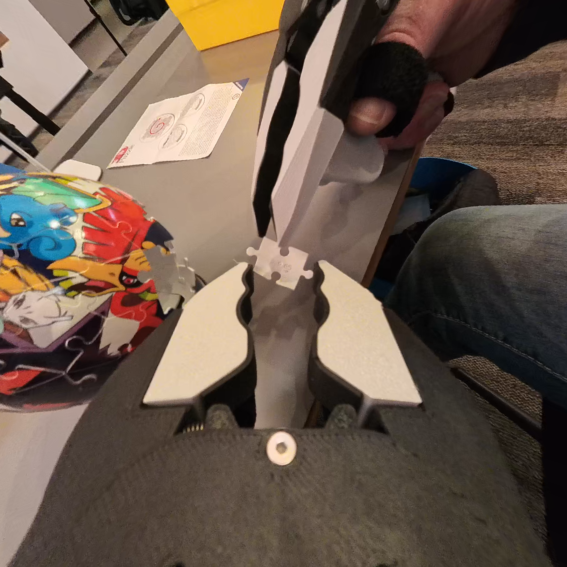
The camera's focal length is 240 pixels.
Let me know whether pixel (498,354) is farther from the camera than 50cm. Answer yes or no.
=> no
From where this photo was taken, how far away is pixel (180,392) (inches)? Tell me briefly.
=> Relative to the camera, pixel (180,392) sits at a depth of 2.5in.
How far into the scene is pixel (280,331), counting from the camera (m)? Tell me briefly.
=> Pixel (280,331) lies at roughly 0.163m from the camera.
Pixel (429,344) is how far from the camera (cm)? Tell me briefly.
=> Pixel (429,344) is at a depth of 33.4cm.
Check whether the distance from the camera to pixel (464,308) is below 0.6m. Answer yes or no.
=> yes
